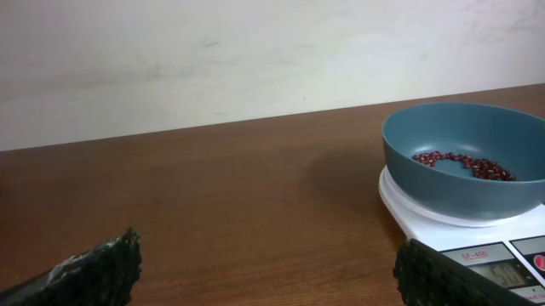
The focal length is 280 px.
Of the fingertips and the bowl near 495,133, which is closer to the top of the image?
The bowl near 495,133 is closer to the top edge than the fingertips.
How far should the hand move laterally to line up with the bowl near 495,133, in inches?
My estimate is 10.5 inches to the right.
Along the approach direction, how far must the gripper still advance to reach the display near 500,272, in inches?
Close to 3.9 inches.
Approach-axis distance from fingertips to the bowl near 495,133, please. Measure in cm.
23.5 centimeters along the approach axis.
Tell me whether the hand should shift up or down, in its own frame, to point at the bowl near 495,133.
You'd move down.
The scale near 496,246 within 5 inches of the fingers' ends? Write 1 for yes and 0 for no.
0
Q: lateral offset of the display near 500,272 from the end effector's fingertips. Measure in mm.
From here, 199 millimeters to the right.
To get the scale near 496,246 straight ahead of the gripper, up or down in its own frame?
You'd move down.
